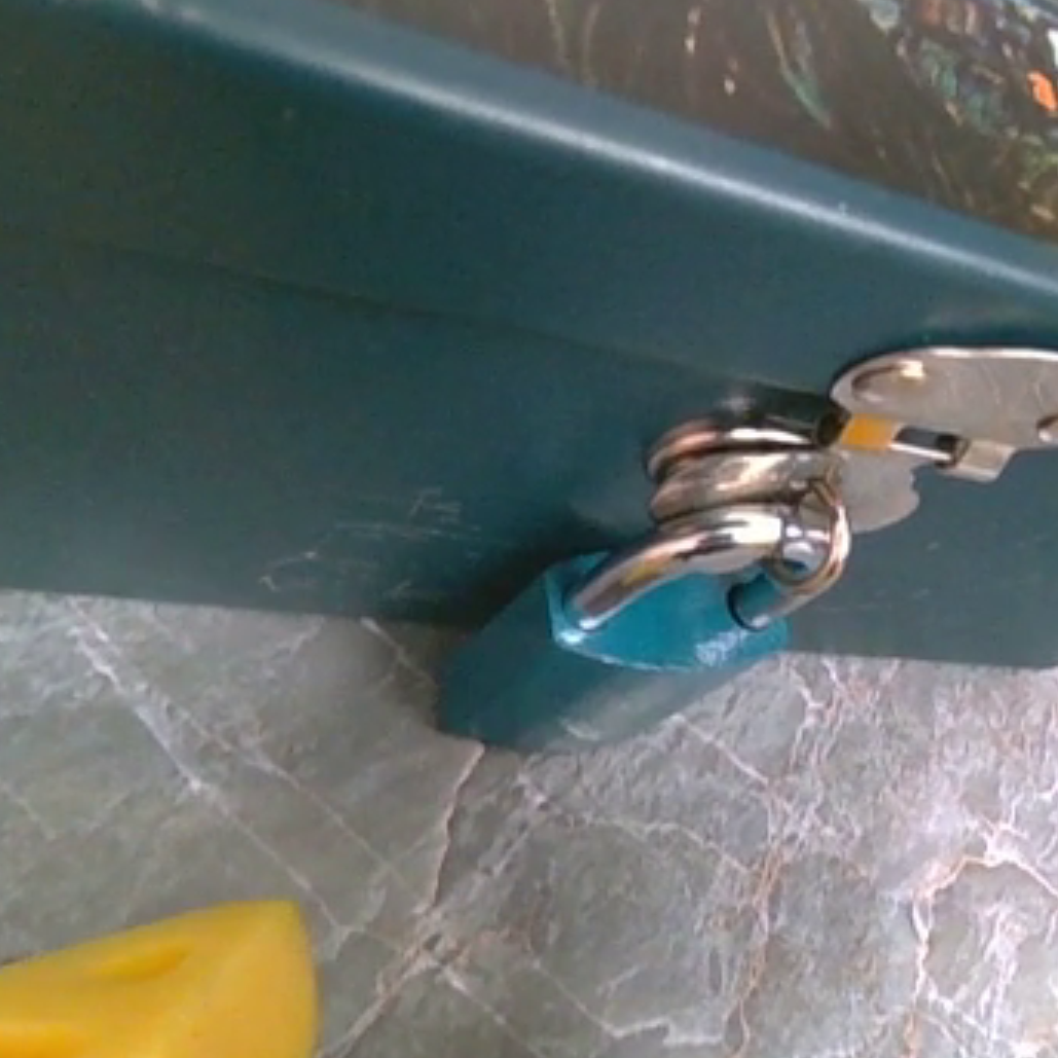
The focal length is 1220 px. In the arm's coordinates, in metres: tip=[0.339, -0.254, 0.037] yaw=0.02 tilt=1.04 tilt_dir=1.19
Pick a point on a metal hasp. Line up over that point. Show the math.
Metal hasp: pixel (988, 399)
Where the gripper would land: (544, 986)
Error right in the picture ≈ -0.003 m
Error up in the picture ≈ 0.028 m
Picture right, in the arm's axes = (cos(yaw), sin(yaw)) = (cos(0.02), sin(0.02)) = (1.000, 0.020)
Picture up, in the arm's axes = (-sin(yaw), cos(yaw)) = (-0.020, 1.000)
Move = error right · picture right + error up · picture up = -0.003 · (1.000, 0.020) + 0.028 · (-0.020, 1.000) = (-0.004, 0.028) m
New position = tip + move = (0.339, -0.254) + (-0.004, 0.028) = (0.335, -0.226) m
Length of the move = √((-0.004)² + 0.028²) = 0.028 m
Lined up already (within 0.02 m)? 0.028 ≥ 0.02, so no
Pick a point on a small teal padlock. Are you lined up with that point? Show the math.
Small teal padlock: pixel (627, 649)
Where the gripper would land: (544, 986)
Error right in the picture ≈ -0.008 m (as if seen from straight overhead; perspective puts the point's pixel right of the landing spot)
Error up in the picture ≈ 0.024 m
Picture right, in the arm's axes = (cos(yaw), sin(yaw)) = (cos(0.02), sin(0.02)) = (1.000, 0.020)
Picture up, in the arm's axes = (-sin(yaw), cos(yaw)) = (-0.020, 1.000)
Move = error right · picture right + error up · picture up = -0.008 · (1.000, 0.020) + 0.024 · (-0.020, 1.000) = (-0.008, 0.024) m
New position = tip + move = (0.339, -0.254) + (-0.008, 0.024) = (0.331, -0.230) m
Length of the move = √((-0.008)² + 0.024²) = 0.025 m
Lined up (within 0.02 m)? 0.025 ≥ 0.02, so no
